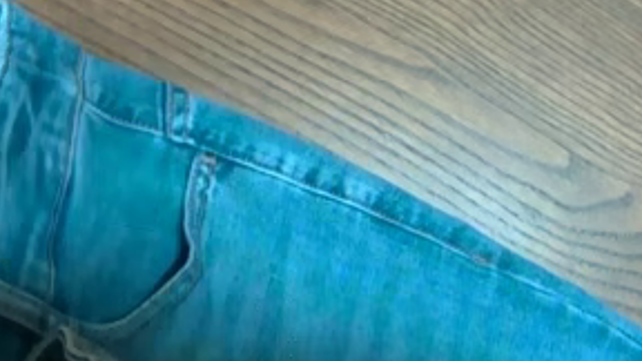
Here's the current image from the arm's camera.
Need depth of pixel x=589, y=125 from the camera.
~14.6 inches

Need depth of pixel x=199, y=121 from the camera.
~12.9 inches

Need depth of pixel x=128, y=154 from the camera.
~12.5 inches

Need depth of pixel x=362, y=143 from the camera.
~13.7 inches

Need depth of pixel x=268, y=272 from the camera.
~12.8 inches

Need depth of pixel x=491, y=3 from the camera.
~14.4 inches

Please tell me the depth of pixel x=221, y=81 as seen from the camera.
~13.3 inches

